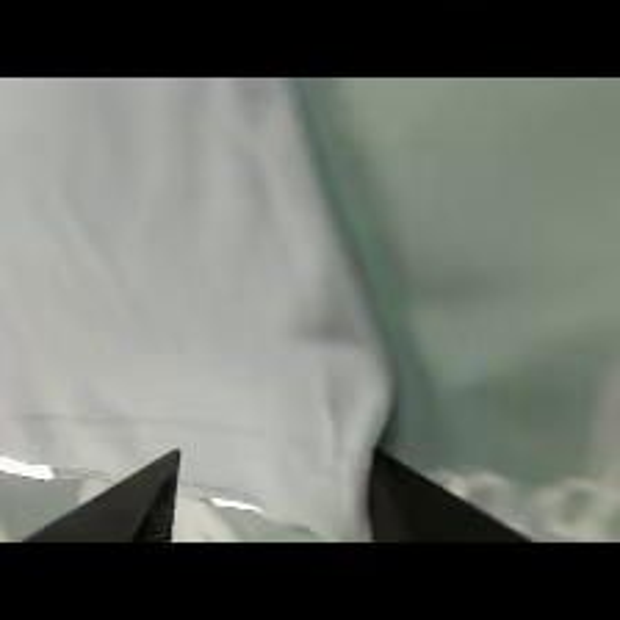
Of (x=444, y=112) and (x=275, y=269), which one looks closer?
(x=444, y=112)

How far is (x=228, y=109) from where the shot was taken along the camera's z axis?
0.492 feet

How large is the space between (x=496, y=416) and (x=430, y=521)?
29 millimetres

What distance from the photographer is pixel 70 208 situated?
20.0 cm

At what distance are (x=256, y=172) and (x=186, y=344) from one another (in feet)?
0.20

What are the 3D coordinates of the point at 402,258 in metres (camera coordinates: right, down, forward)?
(0.029, -0.019, 0.137)

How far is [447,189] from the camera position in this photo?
124mm

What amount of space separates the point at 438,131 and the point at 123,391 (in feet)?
0.47

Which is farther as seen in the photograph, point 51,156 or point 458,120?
point 51,156

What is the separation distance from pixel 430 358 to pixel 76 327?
0.13 meters

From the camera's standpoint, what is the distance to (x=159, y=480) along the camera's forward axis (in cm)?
16.7

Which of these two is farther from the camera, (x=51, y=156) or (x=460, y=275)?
(x=51, y=156)

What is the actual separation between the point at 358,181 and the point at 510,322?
43 millimetres

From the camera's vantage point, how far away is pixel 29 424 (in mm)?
273

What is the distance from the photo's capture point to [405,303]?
0.462ft

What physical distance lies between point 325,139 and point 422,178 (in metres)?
0.02

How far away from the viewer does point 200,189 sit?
0.16 meters

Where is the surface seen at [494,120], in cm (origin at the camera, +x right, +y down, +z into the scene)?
(4.0, -4.1, 11.4)

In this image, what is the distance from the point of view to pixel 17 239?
224 mm

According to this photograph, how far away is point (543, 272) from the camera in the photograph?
0.12m

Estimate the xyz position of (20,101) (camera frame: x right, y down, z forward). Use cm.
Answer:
(-7.6, -7.5, 19.4)
